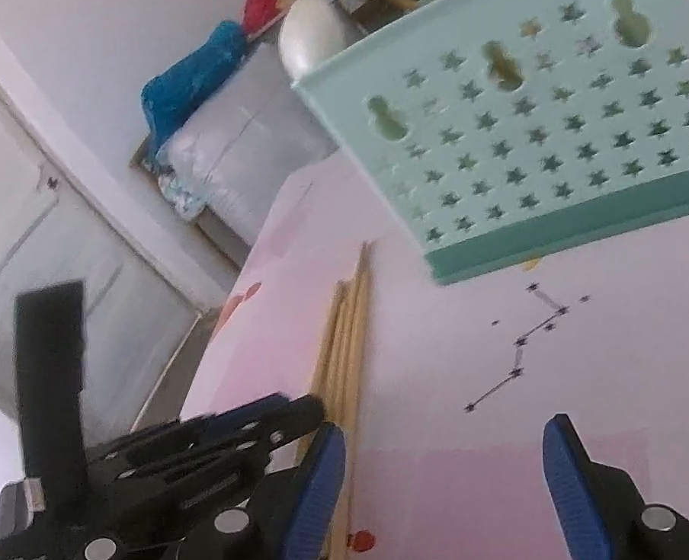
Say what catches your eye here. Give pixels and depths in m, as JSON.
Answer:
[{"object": "holder", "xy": [522, 133], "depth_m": 0.195}, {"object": "chopsticks", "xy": [341, 393], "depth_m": 0.254}]

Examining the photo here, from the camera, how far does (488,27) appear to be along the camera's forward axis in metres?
0.166

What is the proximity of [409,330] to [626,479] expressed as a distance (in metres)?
0.186

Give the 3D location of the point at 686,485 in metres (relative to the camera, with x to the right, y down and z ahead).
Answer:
(0.108, 0.067, 0.111)

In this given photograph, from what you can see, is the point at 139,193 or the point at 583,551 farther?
the point at 139,193

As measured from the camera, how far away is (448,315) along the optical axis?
9.80 inches

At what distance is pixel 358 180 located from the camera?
47.8 centimetres

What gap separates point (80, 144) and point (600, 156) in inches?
68.28

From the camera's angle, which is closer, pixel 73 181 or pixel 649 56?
pixel 649 56

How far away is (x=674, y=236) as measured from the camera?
18.3 centimetres

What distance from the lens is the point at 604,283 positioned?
0.636 feet

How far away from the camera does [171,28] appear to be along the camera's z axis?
169.5 centimetres

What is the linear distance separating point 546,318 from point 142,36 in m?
1.972

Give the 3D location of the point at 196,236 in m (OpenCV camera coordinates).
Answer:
(-0.560, -0.166, 1.699)

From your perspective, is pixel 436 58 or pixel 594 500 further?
pixel 436 58

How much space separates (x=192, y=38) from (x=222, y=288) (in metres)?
1.082

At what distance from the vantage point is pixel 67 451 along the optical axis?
0.139m

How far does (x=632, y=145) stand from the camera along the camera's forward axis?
0.179 meters
